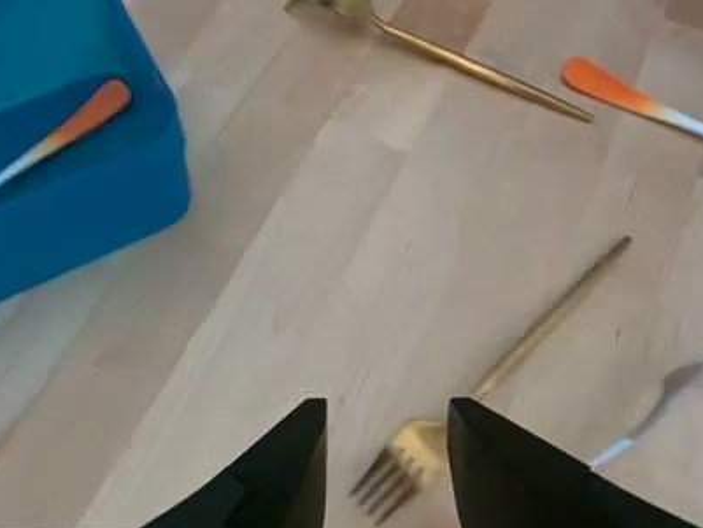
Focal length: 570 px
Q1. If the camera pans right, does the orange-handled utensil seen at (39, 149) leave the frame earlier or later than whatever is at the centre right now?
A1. earlier

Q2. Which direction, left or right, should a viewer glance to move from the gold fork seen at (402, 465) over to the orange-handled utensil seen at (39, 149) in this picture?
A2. left

